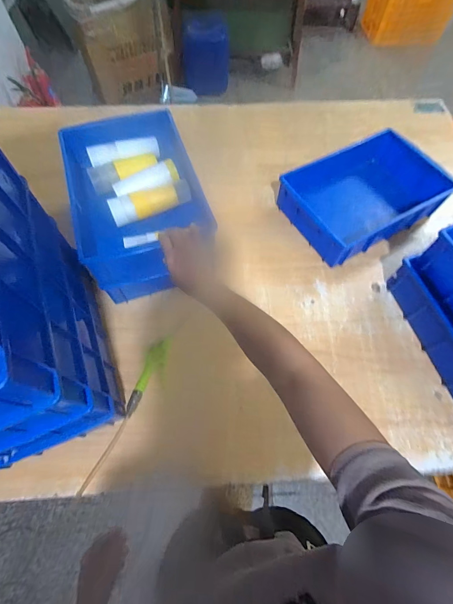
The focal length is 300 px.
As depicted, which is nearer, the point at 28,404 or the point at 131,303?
the point at 28,404

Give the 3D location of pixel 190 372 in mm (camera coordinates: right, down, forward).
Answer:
(-85, 161, 669)

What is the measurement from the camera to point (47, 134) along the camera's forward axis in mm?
903

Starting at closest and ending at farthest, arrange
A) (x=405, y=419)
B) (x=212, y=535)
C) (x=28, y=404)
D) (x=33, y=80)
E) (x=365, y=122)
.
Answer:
(x=28, y=404) → (x=212, y=535) → (x=405, y=419) → (x=365, y=122) → (x=33, y=80)

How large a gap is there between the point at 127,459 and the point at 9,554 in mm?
1102

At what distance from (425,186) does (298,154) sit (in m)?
0.398

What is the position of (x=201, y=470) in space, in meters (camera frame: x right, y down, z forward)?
(-0.055, 0.358, 0.621)

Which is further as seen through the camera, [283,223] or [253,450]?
[283,223]

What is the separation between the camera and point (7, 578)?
1.124 meters

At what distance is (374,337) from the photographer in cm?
71.2

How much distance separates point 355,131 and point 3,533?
2051 mm

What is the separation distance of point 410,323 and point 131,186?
2.456 ft

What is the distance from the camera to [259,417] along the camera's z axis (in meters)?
0.649

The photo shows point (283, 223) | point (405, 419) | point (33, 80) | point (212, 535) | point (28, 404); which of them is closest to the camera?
point (28, 404)

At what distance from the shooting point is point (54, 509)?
3.897ft

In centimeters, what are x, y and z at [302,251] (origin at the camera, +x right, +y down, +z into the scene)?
(20.5, -13.7, 81.2)

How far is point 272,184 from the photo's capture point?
3.064 ft

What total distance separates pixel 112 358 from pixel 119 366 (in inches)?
1.00

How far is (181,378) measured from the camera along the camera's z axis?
66.4 cm

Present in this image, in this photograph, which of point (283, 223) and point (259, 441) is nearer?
point (259, 441)

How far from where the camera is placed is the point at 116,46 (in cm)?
214.1

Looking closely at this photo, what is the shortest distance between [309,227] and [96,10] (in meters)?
2.420

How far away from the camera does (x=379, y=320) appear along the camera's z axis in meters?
0.732
